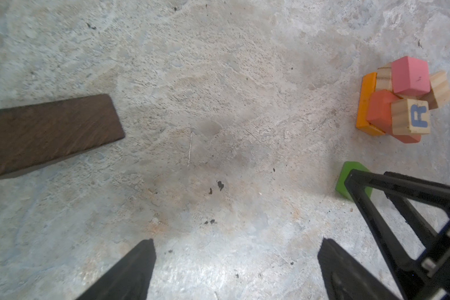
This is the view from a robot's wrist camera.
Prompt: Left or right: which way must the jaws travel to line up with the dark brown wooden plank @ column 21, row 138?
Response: Left.

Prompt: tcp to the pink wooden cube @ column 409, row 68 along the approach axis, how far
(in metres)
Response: 0.123 metres in the pointing direction.

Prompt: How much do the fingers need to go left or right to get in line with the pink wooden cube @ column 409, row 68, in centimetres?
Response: It comes to 16.0 centimetres to the right.

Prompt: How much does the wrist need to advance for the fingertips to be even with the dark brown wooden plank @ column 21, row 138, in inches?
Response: 1.1 inches along the approach axis.

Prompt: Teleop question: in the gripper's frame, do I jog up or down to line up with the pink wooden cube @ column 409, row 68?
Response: For pointing at the pink wooden cube @ column 409, row 68, the required vertical shift in the gripper's own frame is up.

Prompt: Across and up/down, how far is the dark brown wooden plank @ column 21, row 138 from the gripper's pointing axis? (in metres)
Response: Go 0.109 metres to the left and 0.044 metres up.

